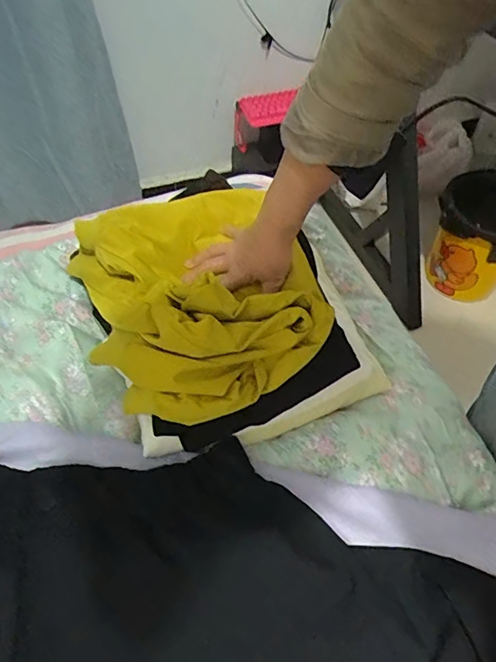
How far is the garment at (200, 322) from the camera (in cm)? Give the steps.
Opposite edges: (94, 307), (332, 307)
Real size: about 26.6 cm
Size in the image = 332 - 94 = 238 px
Focal length: about 490 px
Depth = focal length * real size / size in the image = 490 * 26.6 / 238 = 54.8 cm
